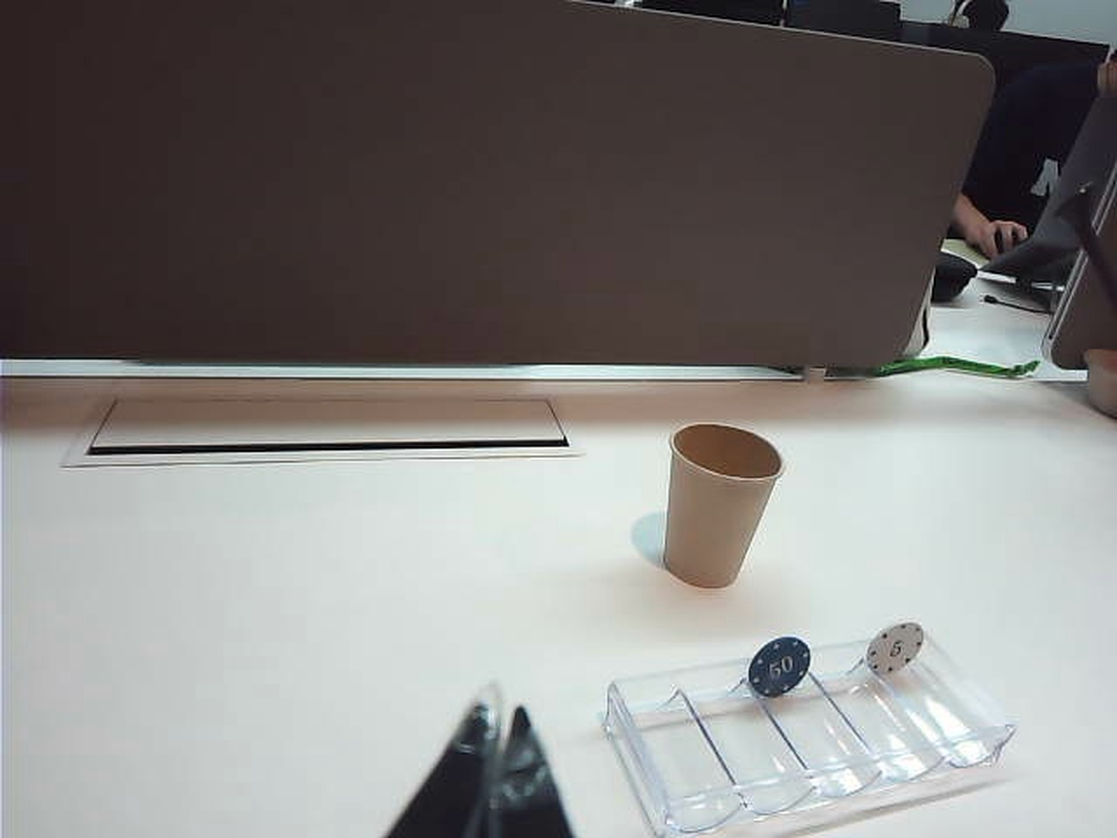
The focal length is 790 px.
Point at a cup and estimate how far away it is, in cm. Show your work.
Location: (719, 540)
Opposite edges: (719, 586), (728, 426)
Size in pixels = √((728 - 719)² + (586 - 426)²) = 160 px
Actual size ≈ 10.7 cm
Distance from the camera = focal length · actual size / size in pixels = 790 · 10.7 / 160 = 52.8 cm
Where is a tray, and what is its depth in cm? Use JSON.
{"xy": [716, 755], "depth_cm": 40.2}
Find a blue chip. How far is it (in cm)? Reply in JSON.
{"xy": [781, 664], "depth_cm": 43.6}
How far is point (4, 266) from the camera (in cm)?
62.2
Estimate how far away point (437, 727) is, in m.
0.401
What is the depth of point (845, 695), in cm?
45.2
